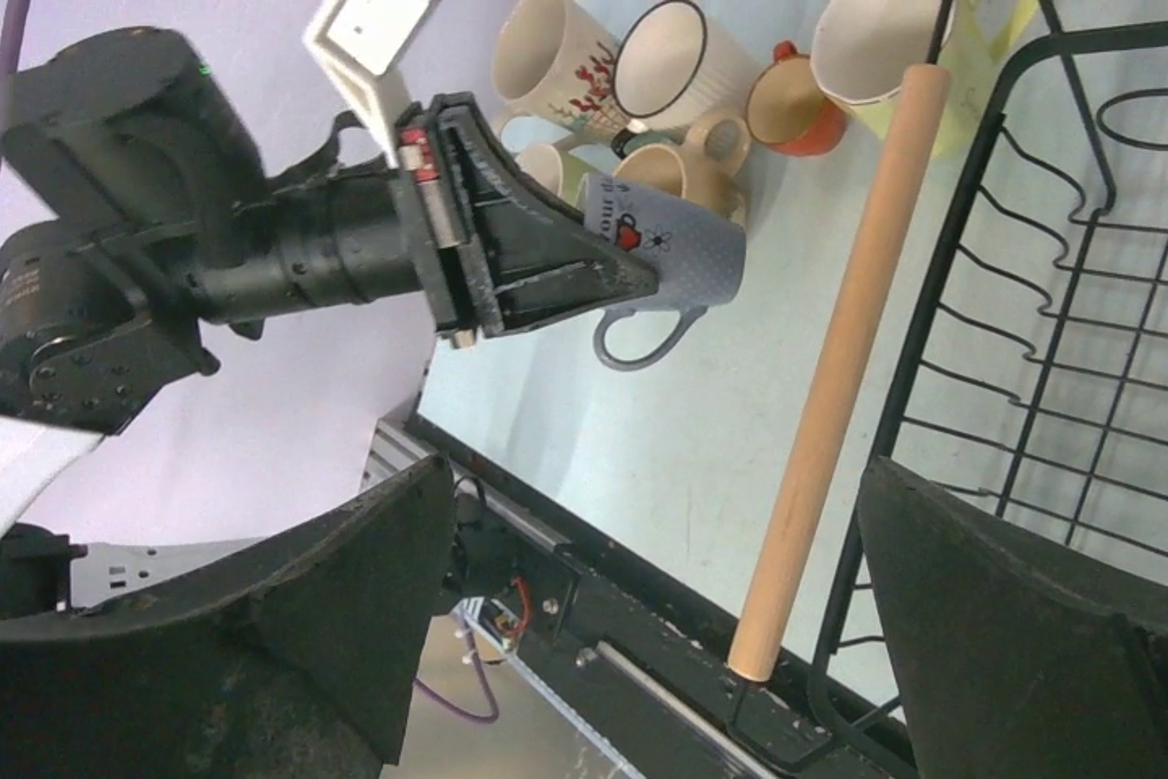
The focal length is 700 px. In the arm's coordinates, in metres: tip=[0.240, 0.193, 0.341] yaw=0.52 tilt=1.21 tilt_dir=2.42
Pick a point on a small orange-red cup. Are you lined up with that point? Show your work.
Small orange-red cup: pixel (797, 120)
Where the gripper would land, going straight down: (1035, 505)
Offset right in the image: about -0.126 m
Offset up in the image: about 0.277 m
Image right, in the arm's axes = (cos(yaw), sin(yaw)) = (cos(0.52), sin(0.52)) = (0.868, 0.497)
Image up, in the arm's axes = (-sin(yaw), cos(yaw)) = (-0.497, 0.868)
Move = offset right * image right + offset up * image up = -0.126 * (0.868, 0.497) + 0.277 * (-0.497, 0.868) = (-0.247, 0.178) m
Target = tip + move = (0.240, 0.193) + (-0.247, 0.178) = (-0.007, 0.371) m
Length of the move = sqrt((-0.247)^2 + 0.178^2) = 0.304 m
Lined up (within 0.02 m)? 0.304 >= 0.02, so no
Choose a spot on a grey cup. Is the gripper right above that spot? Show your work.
Grey cup: pixel (678, 236)
Where the gripper would land, going straight down: (1035, 505)
Offset right in the image: about -0.108 m
Offset up in the image: about 0.130 m
Image right, in the arm's axes = (cos(yaw), sin(yaw)) = (cos(0.52), sin(0.52)) = (0.868, 0.497)
Image up, in the arm's axes = (-sin(yaw), cos(yaw)) = (-0.497, 0.868)
Move = offset right * image right + offset up * image up = -0.108 * (0.868, 0.497) + 0.130 * (-0.497, 0.868) = (-0.158, 0.059) m
Target = tip + move = (0.240, 0.193) + (-0.158, 0.059) = (0.082, 0.252) m
Length of the move = sqrt((-0.158)^2 + 0.059^2) = 0.169 m
Lined up (within 0.02 m)? 0.169 >= 0.02, so no
